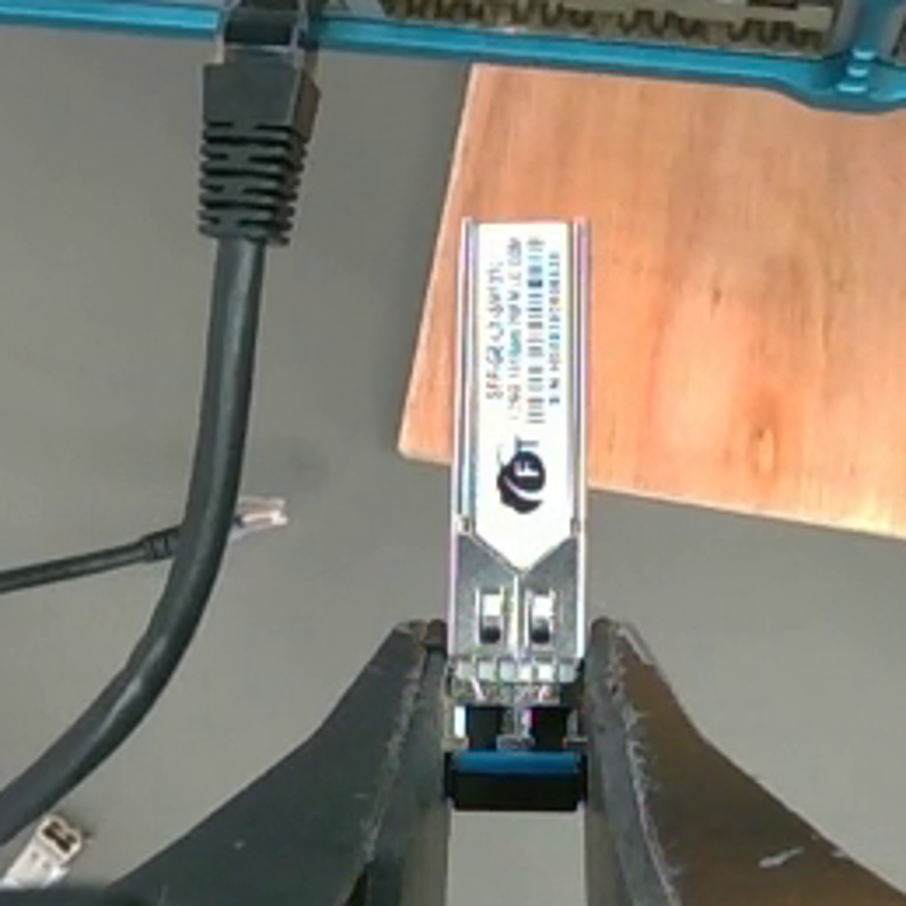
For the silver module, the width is 13mm.
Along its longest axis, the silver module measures 48mm.
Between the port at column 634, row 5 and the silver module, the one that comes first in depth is the silver module.
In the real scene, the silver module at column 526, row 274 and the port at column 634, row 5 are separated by 50mm, point to point.
